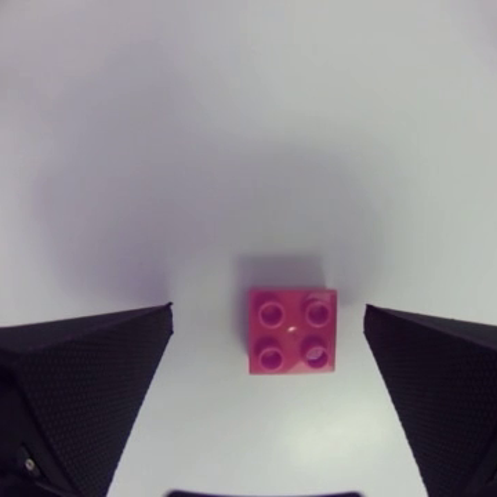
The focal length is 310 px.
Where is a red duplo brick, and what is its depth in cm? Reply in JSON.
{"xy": [291, 332], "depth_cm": 10.5}
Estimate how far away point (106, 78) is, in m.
0.132
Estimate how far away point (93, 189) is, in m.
0.127
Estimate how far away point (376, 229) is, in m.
0.131
